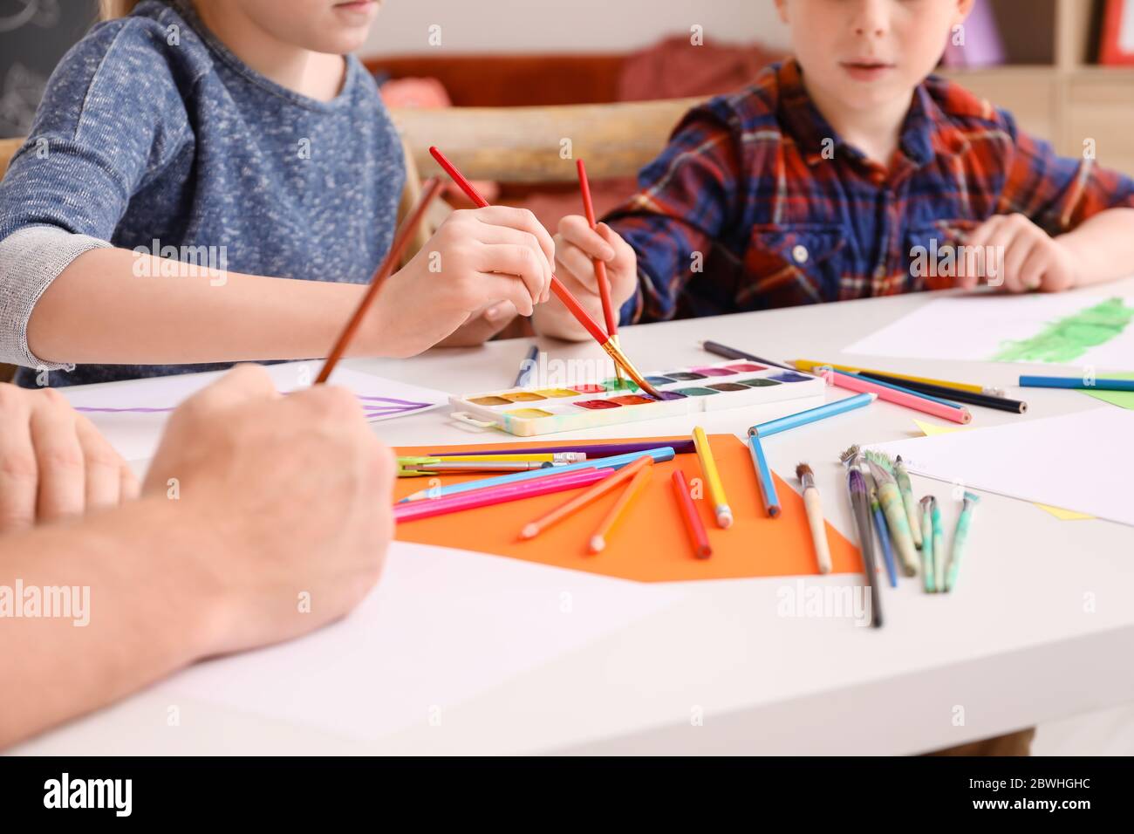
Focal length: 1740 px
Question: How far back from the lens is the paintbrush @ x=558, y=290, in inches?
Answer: It's 39.4 inches away.

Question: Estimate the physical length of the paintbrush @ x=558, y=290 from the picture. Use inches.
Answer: Estimated 7.5 inches.

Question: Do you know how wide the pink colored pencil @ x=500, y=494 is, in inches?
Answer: 0.3 inches, roughly.

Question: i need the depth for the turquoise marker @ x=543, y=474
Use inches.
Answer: Estimated at 32.1 inches.

